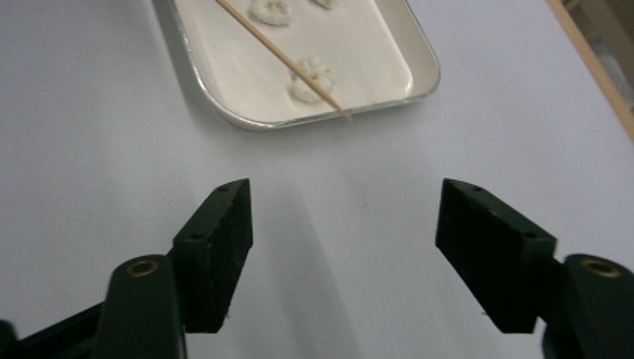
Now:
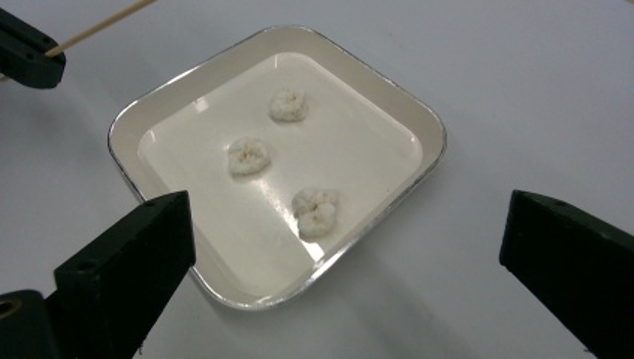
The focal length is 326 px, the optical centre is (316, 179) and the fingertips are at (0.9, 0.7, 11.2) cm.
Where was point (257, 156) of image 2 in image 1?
[282, 11]
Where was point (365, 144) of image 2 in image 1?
[371, 57]
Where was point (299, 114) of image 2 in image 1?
[329, 3]
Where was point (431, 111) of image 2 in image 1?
[434, 56]
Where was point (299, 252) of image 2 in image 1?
[284, 104]
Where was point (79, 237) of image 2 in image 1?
out of view
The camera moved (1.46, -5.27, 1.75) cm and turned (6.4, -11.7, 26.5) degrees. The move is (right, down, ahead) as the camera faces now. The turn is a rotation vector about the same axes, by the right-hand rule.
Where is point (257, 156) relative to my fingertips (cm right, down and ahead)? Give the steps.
In image 1: (282, 11)
Lens distortion: small
Without the rotation = (282, 11) rotated by (-6.4, 11.7, -26.5) degrees = (288, 72)
Shift in y = 72 - 156 = -84 px
Pixels from centre = 72 - 179 = -107 px
Depth = (focal length × move down - pixels from centre × move ahead) / shift = (326 × (-5.27) - (-107) × 1.75) / (-84) = (-1718.02 - (-187.25)) / (-84) = -1530.77 / (-84) = 18.2 cm
Right of the camera = (x - centre x) × depth / focal length = (257 - 316) × 18.2 / 326 = -3.3 cm
Down from the camera = (y - centre y) × depth / focal length = (156 - 179) × 18.2 / 326 = -1.3 cm
Offset = (right, down, depth) - fingertips = (-3.3, -1.3, 18.2) - (0.9, 0.7, 11.2) = (-4.2, -2.0, 7.0) cm
Between the fingers? no
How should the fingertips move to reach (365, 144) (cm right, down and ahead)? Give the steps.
In image 1: (371, 57)
Lens distortion: small
Without the rotation = (371, 57) rotated by (-6.4, 11.7, -26.5) degrees = (383, 66)
Shift in y = 66 - 144 = -78 px
Pixels from centre = 66 - 179 = -113 px
Depth = (focal length × move down - pixels from centre × move ahead) / shift = (326 × (-5.27) - (-113) × 1.75) / (-78) = (-1718.02 - (-197.75)) / (-78) = -1520.27 / (-78) = 19.5 cm
Right of the camera = (x - centre x) × depth / focal length = (365 - 316) × 19.5 / 326 = 2.9 cm
Down from the camera = (y - centre y) × depth / focal length = (144 - 179) × 19.5 / 326 = -2.1 cm
Offset = (right, down, depth) - fingertips = (2.9, -2.1, 19.5) - (0.9, 0.7, 11.2) = (2.0, -2.8, 8.3) cm
Between the fingers? no
